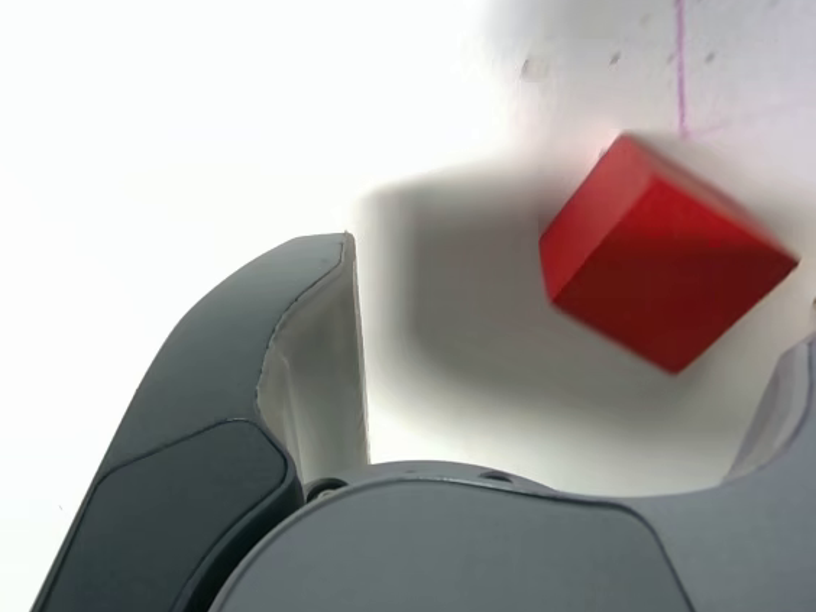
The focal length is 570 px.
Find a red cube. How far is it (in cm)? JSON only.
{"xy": [653, 258], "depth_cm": 13.3}
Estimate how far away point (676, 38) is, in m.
0.144
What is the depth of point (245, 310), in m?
0.095
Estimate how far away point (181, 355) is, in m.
0.088
